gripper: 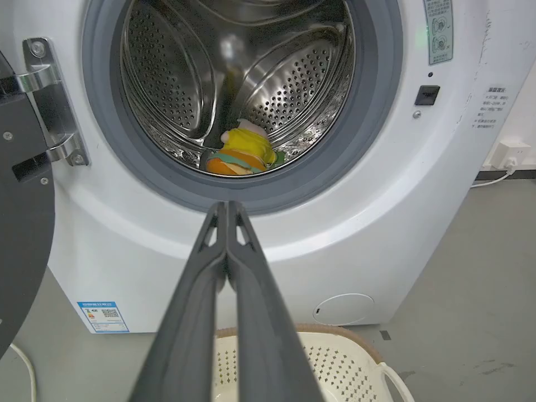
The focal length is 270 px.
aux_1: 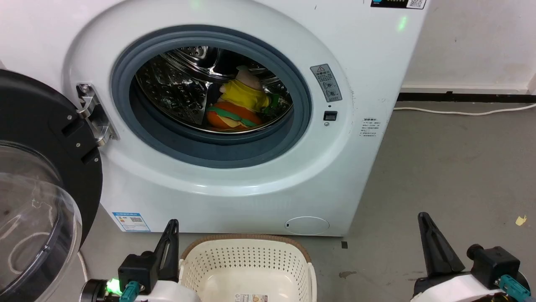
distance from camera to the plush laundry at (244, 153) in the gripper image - 532 millimeters.
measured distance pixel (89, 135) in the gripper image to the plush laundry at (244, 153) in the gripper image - 288 millimeters.
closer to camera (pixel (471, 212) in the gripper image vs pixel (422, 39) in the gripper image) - Pixel (422, 39) in the gripper image.
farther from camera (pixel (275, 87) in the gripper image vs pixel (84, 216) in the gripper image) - Pixel (275, 87) in the gripper image.
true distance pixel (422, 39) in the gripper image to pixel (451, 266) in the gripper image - 664 millimeters.
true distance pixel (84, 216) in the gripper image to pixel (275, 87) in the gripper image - 505 millimeters.
